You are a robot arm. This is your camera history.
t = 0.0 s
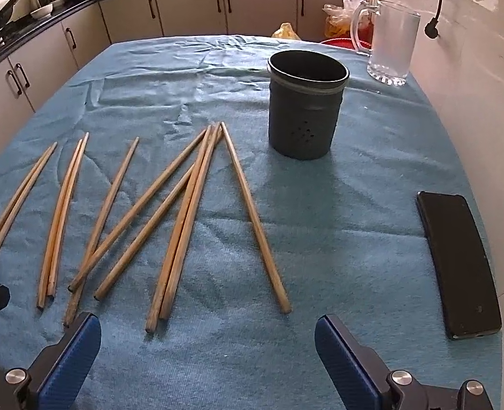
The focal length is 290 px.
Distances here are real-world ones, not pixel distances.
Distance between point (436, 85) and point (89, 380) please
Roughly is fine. 84 cm
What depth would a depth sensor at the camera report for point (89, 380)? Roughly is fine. 16 cm
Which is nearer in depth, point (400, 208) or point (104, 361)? point (104, 361)
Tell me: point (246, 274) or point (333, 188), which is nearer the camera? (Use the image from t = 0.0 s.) point (246, 274)
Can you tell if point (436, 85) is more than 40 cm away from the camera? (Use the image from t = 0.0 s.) yes
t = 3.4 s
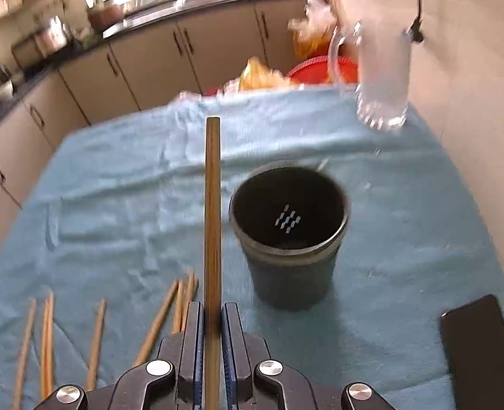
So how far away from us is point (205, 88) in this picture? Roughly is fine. 142 cm
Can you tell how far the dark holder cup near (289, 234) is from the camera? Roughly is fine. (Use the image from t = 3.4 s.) 26 cm
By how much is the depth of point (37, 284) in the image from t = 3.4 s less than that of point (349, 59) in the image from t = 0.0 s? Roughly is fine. 23 cm
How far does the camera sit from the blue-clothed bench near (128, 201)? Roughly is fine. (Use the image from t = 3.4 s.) 37 cm
